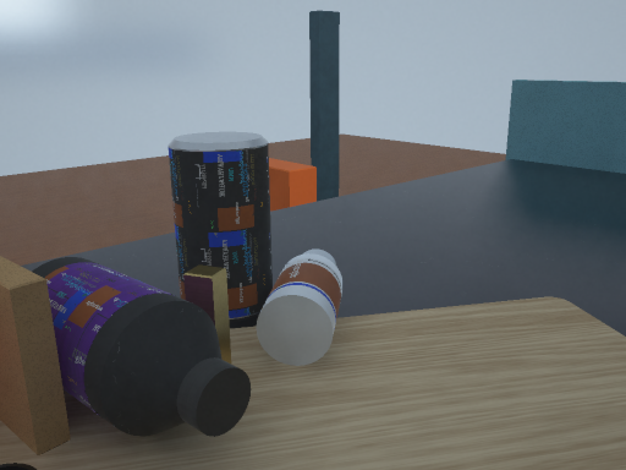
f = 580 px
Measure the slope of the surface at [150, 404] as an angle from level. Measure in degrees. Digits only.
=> 85
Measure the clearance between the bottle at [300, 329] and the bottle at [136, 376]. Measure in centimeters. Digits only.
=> 3.9
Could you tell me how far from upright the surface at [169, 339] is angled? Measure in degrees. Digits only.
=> 53
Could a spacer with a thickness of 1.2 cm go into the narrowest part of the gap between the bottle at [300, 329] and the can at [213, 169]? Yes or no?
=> no
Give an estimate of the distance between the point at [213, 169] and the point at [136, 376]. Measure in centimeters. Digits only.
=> 15.3
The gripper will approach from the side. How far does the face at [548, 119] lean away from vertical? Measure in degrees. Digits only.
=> 0
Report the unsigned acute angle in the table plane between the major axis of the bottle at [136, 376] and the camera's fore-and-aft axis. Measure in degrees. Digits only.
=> 48
